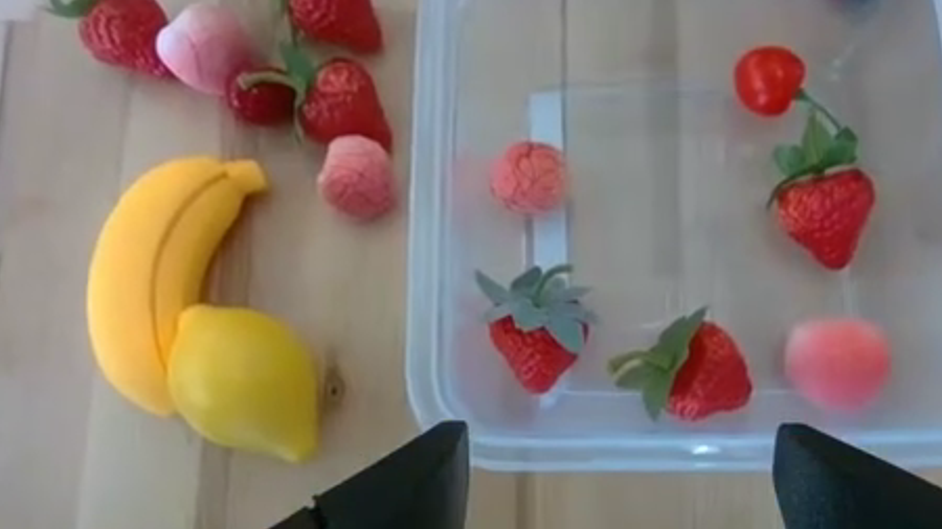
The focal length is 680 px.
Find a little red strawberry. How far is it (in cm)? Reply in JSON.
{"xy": [541, 318], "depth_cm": 22.1}
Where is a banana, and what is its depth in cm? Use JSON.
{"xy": [176, 210], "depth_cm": 23.5}
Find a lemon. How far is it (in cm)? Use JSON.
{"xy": [243, 381], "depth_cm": 21.6}
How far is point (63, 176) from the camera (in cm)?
26.5
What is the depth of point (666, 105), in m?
0.264
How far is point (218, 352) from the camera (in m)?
0.216
